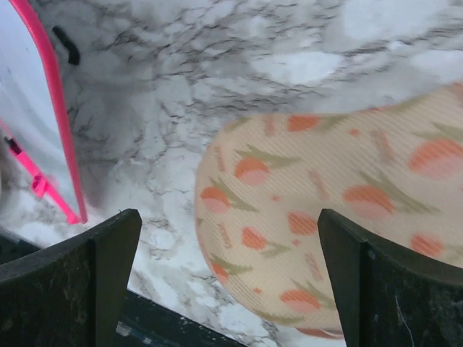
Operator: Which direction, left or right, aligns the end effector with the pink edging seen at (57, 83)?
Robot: left
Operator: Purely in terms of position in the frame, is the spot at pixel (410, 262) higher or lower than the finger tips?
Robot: lower
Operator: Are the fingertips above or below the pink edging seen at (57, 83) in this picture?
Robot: below
